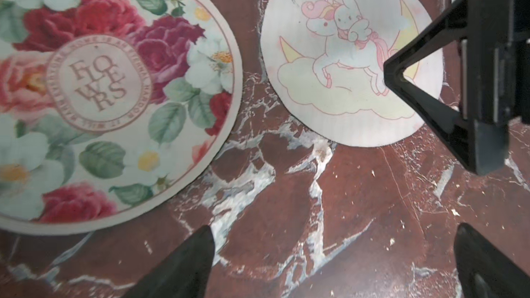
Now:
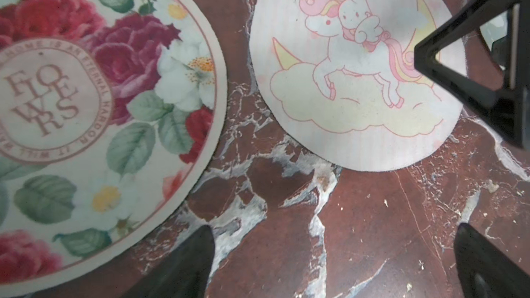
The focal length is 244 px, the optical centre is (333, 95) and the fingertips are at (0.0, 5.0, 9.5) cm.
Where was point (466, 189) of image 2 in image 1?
[442, 164]
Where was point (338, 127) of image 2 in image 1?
[334, 110]
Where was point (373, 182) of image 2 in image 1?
[362, 156]
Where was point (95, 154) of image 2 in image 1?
[139, 126]
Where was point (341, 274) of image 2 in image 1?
[336, 228]
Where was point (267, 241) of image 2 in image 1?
[275, 199]
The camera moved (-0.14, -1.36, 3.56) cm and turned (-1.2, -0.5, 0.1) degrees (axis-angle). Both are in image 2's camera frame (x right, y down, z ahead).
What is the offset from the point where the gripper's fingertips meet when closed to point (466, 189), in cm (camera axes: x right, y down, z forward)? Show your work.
In image 1: (442, 164)
Lens distortion: small
Without the rotation = (442, 164) rotated by (1.2, 0.5, -0.1) degrees = (444, 159)
Parallax in y = 159 − 189 = -30 px
Pixels from centre = 159 − 95 = 64 px
Depth = (focal length × move down − pixels from centre × move ahead) / parallax = (244 × (-1.36) − 64 × 3.56) / (-30) = (-331.84 − 227.84) / (-30) = -559.68 / (-30) = 18.7 cm
Right of the camera ≈ 10.2 cm
Down from the camera ≈ 6.8 cm
From the fingertips = (right, down, depth) − fingertips = (10.2, 6.8, 18.7) − (0.0, 5.0, 9.5) = (10.2, 1.8, 9.2) cm
Would closing now pinch that exact spot? no
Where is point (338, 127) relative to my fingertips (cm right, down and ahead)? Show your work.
In image 1: (334, 110)
Lens distortion: small
Without the rotation = (334, 110) rotated by (1.2, 0.5, -0.1) degrees = (336, 105)
Parallax in y = 105 − 127 = -22 px
Pixels from centre = 105 − 95 = 10 px
Depth = (focal length × move down − pixels from centre × move ahead) / parallax = (244 × (-1.36) − 10 × 3.56) / (-22) = (-331.84 − 35.6) / (-22) = -367.44 / (-22) = 16.7 cm
Right of the camera = (x − centre x) × depth / focal length = (338 − 333) × 16.7 / 244 = 0.3 cm
Down from the camera = (y − centre y) × depth / focal length = (127 − 95) × 16.7 / 244 = 2.2 cm
From the fingertips = (right, down, depth) − fingertips = (0.3, 2.2, 16.7) − (0.0, 5.0, 9.5) = (0.3, -2.8, 7.2) cm
Would closing now pinch that exact spot? no
